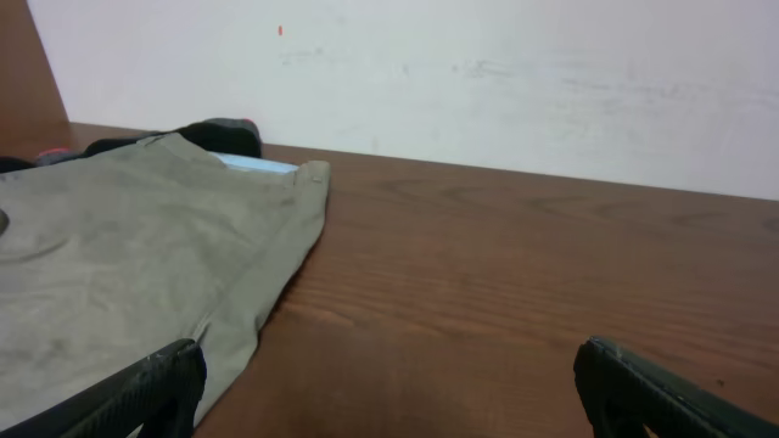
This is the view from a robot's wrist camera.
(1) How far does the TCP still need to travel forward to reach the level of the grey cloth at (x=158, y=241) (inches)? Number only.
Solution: 8.2
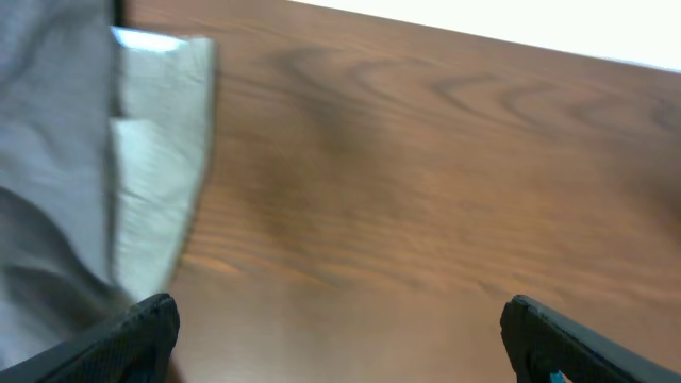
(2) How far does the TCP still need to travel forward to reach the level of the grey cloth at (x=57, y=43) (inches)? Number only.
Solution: 10.0
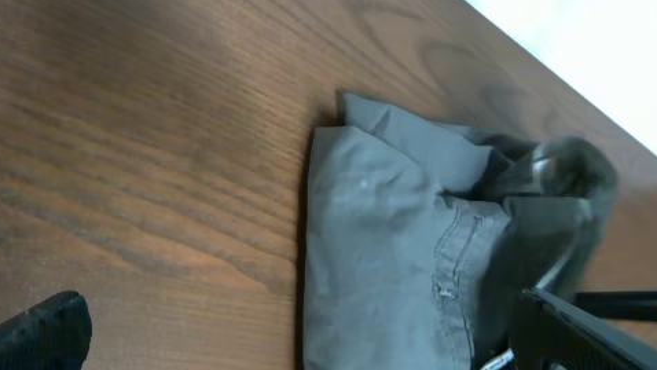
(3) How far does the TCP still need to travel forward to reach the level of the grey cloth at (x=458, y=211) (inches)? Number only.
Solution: 10.1
